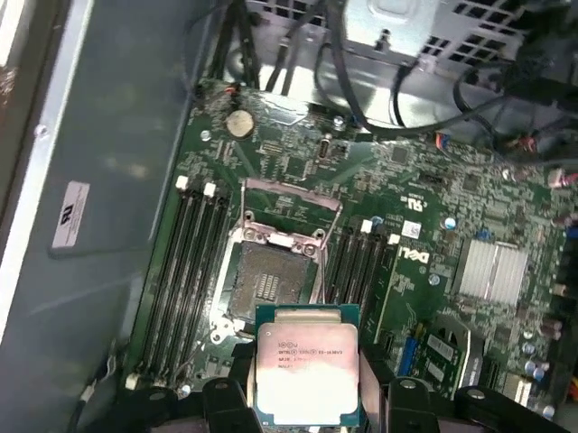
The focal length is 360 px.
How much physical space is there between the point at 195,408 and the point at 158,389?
0.040 ft

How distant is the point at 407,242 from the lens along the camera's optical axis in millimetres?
272

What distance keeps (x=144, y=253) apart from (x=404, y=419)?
21.8cm

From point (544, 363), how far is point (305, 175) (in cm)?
23.2

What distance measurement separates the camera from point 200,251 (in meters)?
0.27

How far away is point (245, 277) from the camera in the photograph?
268 mm

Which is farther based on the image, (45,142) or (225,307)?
(225,307)

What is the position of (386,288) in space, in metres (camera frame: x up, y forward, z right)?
(-0.045, 0.239, 0.066)

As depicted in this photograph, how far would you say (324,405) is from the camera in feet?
0.48

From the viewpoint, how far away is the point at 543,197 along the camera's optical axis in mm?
272

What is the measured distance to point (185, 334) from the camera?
0.27 meters

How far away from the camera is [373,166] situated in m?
0.27

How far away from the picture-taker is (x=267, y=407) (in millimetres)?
146

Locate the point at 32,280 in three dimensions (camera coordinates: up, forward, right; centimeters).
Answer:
(-2.5, 14.7, -10.7)

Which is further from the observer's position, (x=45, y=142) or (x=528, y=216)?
(x=528, y=216)

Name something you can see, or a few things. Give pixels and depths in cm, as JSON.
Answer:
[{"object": "cpu", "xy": [307, 370], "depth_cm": 14.5}, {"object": "processor socket", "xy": [272, 280], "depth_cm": 26.8}]

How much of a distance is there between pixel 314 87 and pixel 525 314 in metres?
0.24

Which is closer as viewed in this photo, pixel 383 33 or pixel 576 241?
pixel 383 33
